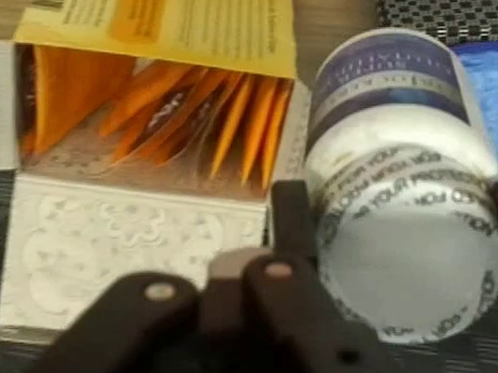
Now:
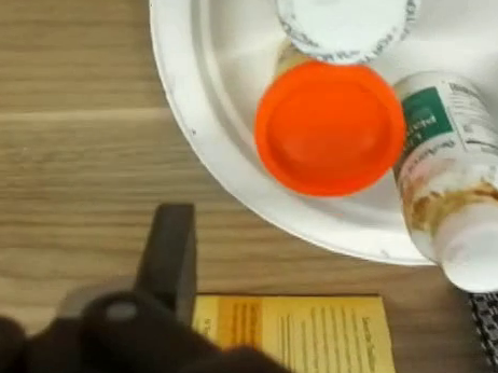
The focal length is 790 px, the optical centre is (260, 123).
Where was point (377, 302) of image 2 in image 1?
out of view
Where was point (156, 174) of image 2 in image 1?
out of view
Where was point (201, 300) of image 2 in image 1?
out of view
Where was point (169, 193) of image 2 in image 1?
out of view
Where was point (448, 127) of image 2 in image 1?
out of view
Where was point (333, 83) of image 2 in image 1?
out of view
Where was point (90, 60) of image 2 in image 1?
out of view
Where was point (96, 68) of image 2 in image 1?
out of view
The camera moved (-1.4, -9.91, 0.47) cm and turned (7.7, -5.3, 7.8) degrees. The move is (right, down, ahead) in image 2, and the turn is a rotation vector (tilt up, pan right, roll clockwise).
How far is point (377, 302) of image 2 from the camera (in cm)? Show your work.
Match in image 1: out of view, so can't triangulate
Estimated depth ≈ 36.6 cm
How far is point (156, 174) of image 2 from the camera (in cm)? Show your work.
Match in image 1: out of view, so can't triangulate
Estimated depth ≈ 34.1 cm
